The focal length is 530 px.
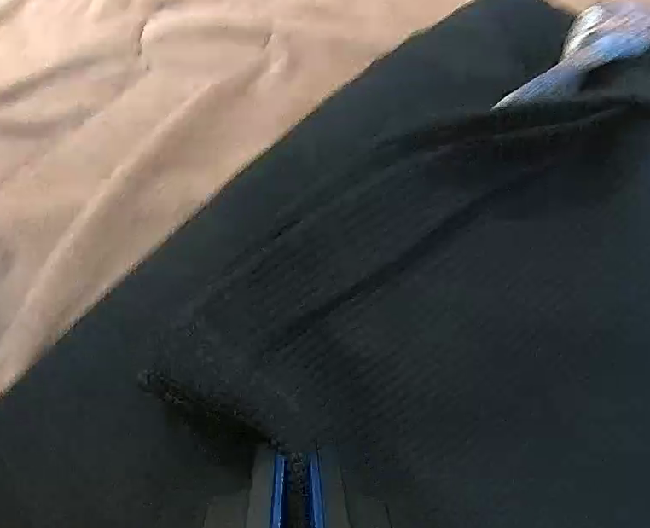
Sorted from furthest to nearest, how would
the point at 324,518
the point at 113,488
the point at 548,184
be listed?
the point at 548,184, the point at 113,488, the point at 324,518

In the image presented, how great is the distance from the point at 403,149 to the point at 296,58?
0.153 m

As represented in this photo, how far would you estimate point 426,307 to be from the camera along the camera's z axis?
13.9cm

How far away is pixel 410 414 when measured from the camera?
0.126m

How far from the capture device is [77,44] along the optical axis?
0.900 ft

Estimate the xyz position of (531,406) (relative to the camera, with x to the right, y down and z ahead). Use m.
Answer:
(0.054, 0.036, 0.132)

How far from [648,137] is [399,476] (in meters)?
0.157

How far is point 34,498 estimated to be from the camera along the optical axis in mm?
117

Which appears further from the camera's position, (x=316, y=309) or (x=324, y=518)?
(x=316, y=309)

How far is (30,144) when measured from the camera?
24.2 cm

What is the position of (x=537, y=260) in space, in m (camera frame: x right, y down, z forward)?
(0.062, -0.002, 0.151)

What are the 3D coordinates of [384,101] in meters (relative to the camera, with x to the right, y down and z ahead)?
(0.020, -0.055, 0.178)

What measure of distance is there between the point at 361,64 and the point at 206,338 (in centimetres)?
20.4

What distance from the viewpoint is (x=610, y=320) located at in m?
0.146

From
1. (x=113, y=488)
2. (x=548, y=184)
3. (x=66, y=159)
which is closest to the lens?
(x=113, y=488)

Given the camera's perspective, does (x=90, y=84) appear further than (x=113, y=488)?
Yes

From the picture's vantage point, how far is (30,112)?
251 mm

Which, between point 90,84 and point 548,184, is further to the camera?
point 90,84

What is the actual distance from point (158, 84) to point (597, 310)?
23.0 cm

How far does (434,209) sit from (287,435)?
0.075 metres

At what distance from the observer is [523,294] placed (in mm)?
145

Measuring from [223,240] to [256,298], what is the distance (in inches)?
0.96

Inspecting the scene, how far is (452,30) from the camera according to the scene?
19.8cm
